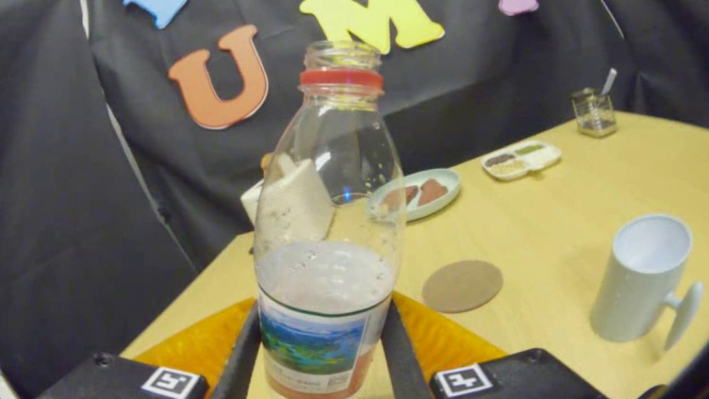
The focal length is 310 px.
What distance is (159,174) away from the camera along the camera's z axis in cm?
86.8

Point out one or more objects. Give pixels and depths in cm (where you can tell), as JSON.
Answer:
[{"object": "spoon", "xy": [610, 81]}, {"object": "white divided dish", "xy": [521, 159], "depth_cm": 56.0}, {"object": "pale green dish", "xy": [429, 191]}, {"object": "wooden table", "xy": [556, 226], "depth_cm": 35.6}, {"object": "round brown coaster", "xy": [461, 284], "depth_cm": 33.2}, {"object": "white cup", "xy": [641, 279]}]

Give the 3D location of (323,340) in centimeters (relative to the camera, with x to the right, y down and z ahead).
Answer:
(-1.0, 6.0, 10.3)

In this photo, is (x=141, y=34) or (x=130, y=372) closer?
(x=130, y=372)

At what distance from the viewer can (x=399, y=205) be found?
10.7 centimetres

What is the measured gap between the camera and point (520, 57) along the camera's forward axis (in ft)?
2.372

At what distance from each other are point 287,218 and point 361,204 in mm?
24

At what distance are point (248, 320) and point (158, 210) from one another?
93.5 centimetres

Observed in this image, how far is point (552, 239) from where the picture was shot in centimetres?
33.7

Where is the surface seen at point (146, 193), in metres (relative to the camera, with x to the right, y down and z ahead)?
(-0.659, -0.011, 0.828)

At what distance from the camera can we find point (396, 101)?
763mm

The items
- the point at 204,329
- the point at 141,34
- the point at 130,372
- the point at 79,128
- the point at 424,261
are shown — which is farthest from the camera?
the point at 141,34

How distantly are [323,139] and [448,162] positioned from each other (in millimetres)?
763

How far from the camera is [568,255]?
29.7 cm

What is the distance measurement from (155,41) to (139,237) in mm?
762

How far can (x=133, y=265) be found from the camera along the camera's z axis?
2.361ft

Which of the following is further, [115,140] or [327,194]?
[115,140]

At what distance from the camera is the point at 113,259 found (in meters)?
0.671
